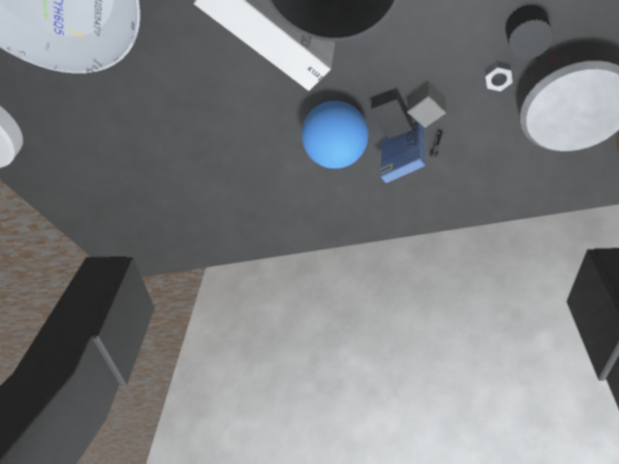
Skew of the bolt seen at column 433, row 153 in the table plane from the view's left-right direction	88 degrees
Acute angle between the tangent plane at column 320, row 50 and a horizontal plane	90 degrees
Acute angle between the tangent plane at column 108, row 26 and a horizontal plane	26 degrees
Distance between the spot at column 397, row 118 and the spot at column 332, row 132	62 mm
